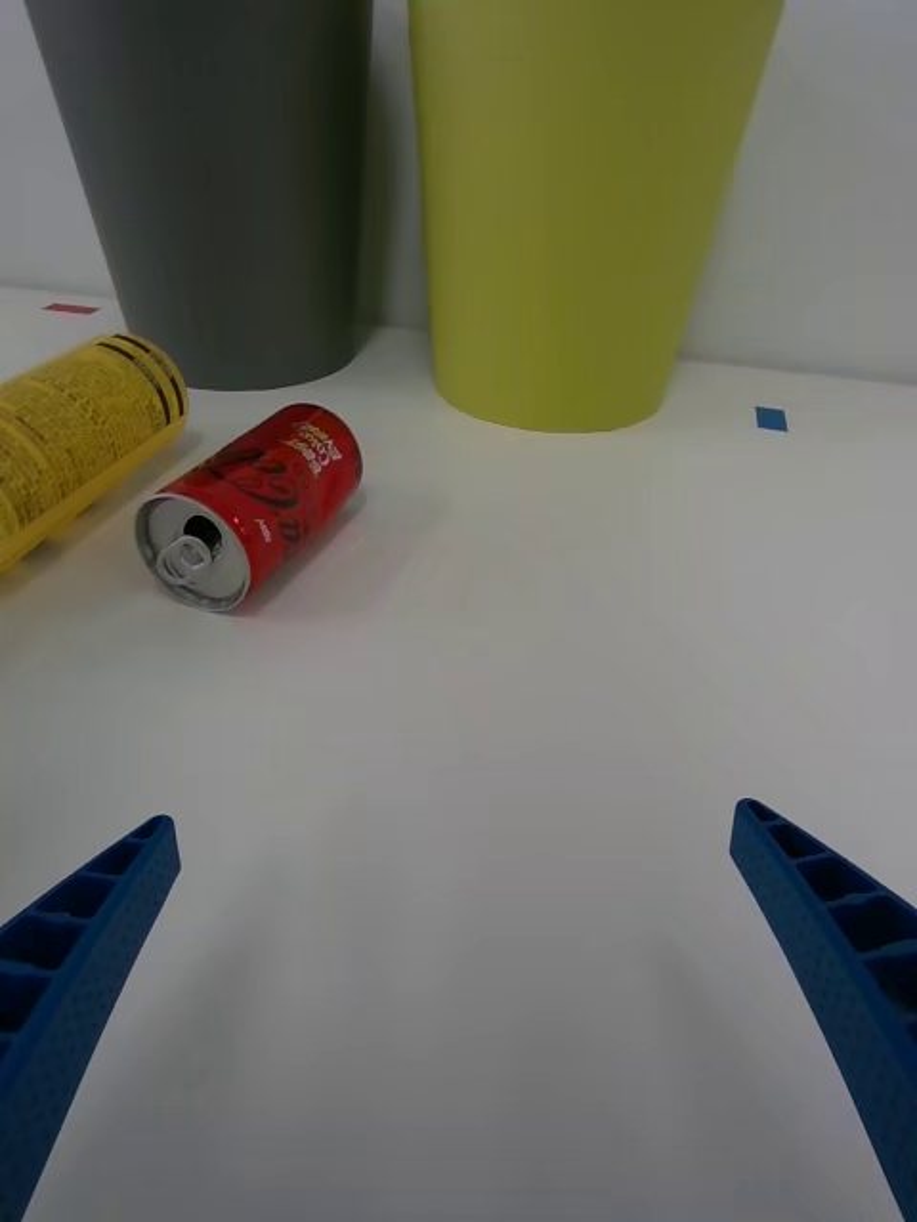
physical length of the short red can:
0.110 m
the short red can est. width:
0.052 m
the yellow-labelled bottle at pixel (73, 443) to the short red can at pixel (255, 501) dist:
0.100 m
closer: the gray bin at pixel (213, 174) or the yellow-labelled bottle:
The yellow-labelled bottle
